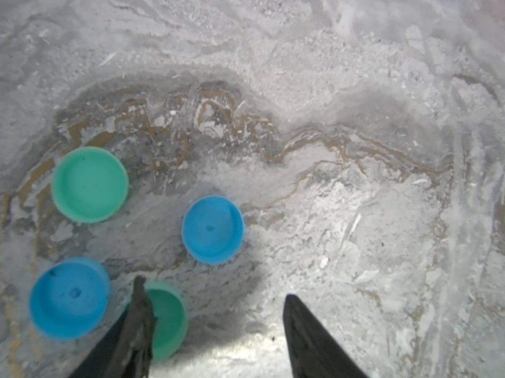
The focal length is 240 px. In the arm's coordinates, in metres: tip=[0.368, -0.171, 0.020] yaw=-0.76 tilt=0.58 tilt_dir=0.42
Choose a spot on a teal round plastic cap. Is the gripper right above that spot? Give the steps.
Teal round plastic cap: at (89, 184)
Going straight down, the gripper lands at: (212, 298)
Gap right in the picture ≈ -0.050 m
Gap up in the picture ≈ 0.047 m
Picture right, in the arm's axes = (cos(yaw), sin(yaw)) = (cos(-0.76), sin(-0.76)) = (0.725, -0.689)
Picture up, in the arm's axes = (-sin(yaw), cos(yaw)) = (0.689, 0.725)
Move = gap right * picture right + gap up * picture up = -0.050 * (0.725, -0.689) + 0.047 * (0.689, 0.725) = (-0.004, 0.069) m
Target = tip + move = (0.368, -0.171) + (-0.004, 0.069) = (0.364, -0.102) m
Distance to move = sqrt((-0.004)^2 + 0.069^2) = 0.069 m
Lined up (within 0.02 m)? 0.069 >= 0.02, so no
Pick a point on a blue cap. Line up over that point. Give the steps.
Blue cap: at (71, 291)
Going straight down, the gripper lands at: (212, 298)
Gap right in the picture ≈ -0.055 m
Gap up in the picture ≈ 0.010 m
Picture right, in the arm's axes = (cos(yaw), sin(yaw)) = (cos(-0.76), sin(-0.76)) = (0.725, -0.689)
Picture up, in the arm's axes = (-sin(yaw), cos(yaw)) = (0.689, 0.725)
Move = gap right * picture right + gap up * picture up = -0.055 * (0.725, -0.689) + 0.010 * (0.689, 0.725) = (-0.033, 0.045) m
Target = tip + move = (0.368, -0.171) + (-0.033, 0.045) = (0.335, -0.126) m
Distance to move = sqrt((-0.033)^2 + 0.045^2) = 0.056 m
Lined up before moving (within 0.02 m)? 0.056 >= 0.02, so no
